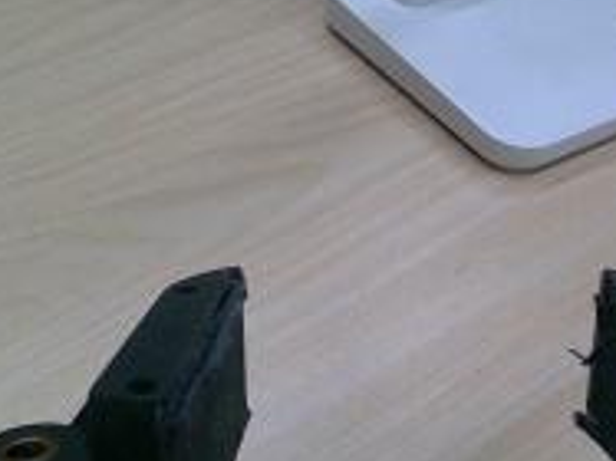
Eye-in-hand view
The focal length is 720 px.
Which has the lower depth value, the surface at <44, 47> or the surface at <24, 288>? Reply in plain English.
The surface at <24, 288> is nearer the lens.
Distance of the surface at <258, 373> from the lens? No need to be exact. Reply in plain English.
About 7 inches from the camera.
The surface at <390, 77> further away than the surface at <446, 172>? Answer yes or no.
Yes.
